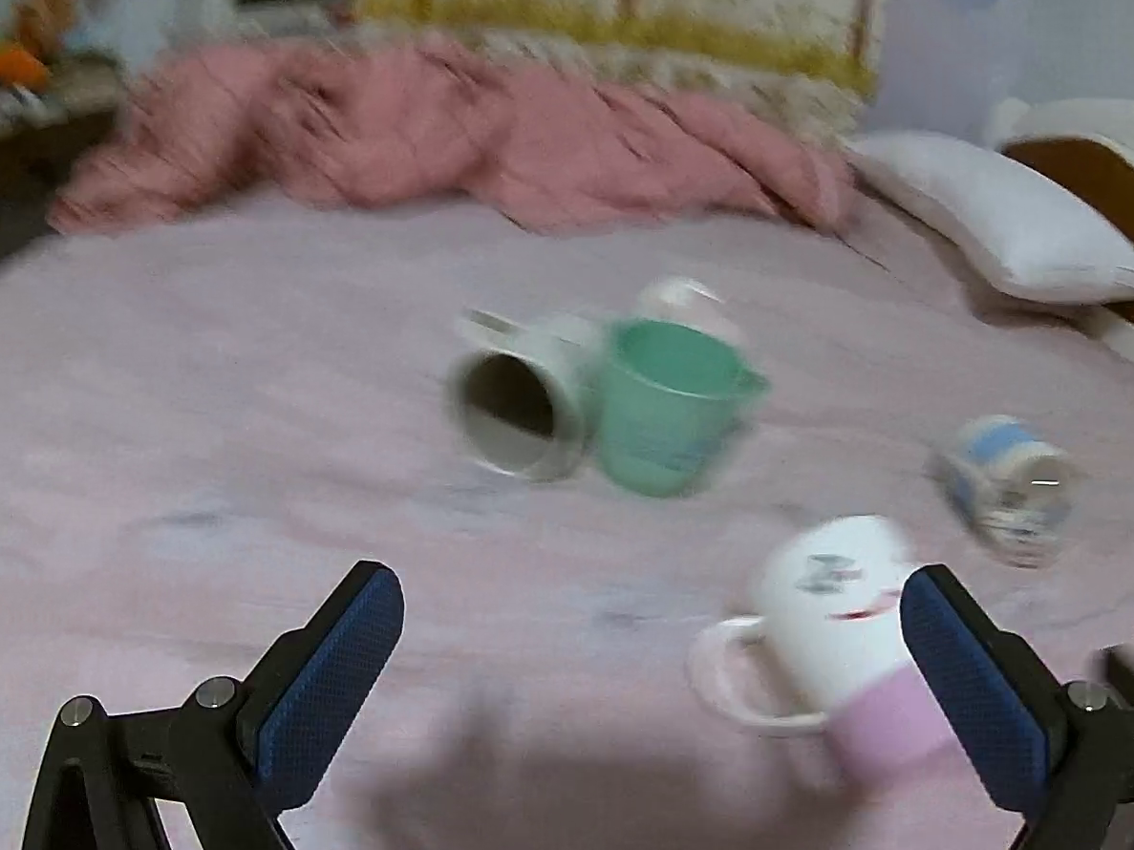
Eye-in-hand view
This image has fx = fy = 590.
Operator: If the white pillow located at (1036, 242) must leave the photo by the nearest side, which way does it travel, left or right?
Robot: Right
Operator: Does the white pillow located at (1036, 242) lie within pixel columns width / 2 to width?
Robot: Yes
